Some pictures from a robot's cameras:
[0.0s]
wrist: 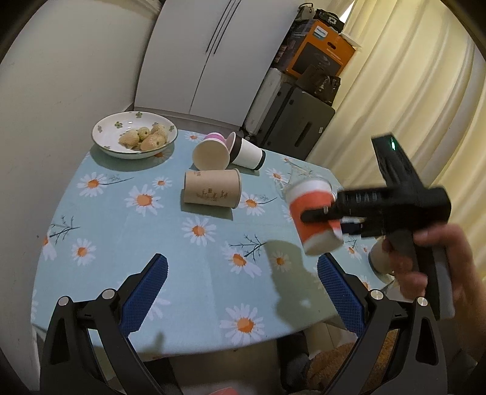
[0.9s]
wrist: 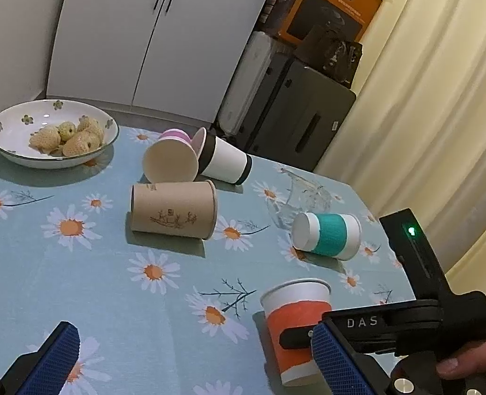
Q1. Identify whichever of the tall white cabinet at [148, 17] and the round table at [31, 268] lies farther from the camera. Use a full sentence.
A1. Of the tall white cabinet at [148, 17] and the round table at [31, 268], the camera is farther from the tall white cabinet.

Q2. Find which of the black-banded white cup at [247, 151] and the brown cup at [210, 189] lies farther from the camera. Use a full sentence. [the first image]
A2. In terms of distance to the camera, between the black-banded white cup at [247, 151] and the brown cup at [210, 189] the larger belongs to the black-banded white cup.

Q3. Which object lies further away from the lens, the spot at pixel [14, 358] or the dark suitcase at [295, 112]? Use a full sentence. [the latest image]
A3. Of the spot at pixel [14, 358] and the dark suitcase at [295, 112], the more distant from the viewpoint is the dark suitcase at [295, 112].

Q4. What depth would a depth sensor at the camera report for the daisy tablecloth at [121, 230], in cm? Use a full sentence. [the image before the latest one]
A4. The daisy tablecloth at [121, 230] has a depth from the camera of 22.2 centimetres.

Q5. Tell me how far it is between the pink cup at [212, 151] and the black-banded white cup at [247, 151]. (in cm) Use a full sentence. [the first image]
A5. Taking depth into account, the pink cup at [212, 151] and the black-banded white cup at [247, 151] are 9.1 centimetres apart.

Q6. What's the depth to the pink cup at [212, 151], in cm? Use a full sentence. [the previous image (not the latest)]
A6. Along the camera's viewing axis, the pink cup at [212, 151] is 35.7 centimetres out.

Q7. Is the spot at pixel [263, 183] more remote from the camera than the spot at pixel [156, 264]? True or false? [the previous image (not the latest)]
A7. true

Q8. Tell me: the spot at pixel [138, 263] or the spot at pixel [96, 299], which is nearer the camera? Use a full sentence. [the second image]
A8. In the depth comparison of the spot at pixel [138, 263] and the spot at pixel [96, 299], the closer one is the spot at pixel [96, 299].

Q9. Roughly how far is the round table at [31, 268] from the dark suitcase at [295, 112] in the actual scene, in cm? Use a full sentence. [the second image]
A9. Between the round table at [31, 268] and the dark suitcase at [295, 112], the distance is 123.9 centimetres.

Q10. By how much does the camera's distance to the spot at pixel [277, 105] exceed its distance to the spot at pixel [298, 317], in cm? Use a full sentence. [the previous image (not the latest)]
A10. From the viewpoint, the spot at pixel [277, 105] is farther than the spot at pixel [298, 317] by approximately 100.0 centimetres.

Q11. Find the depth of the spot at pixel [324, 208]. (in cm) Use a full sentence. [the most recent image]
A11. The spot at pixel [324, 208] lies at roughly 55.5 centimetres from the camera.

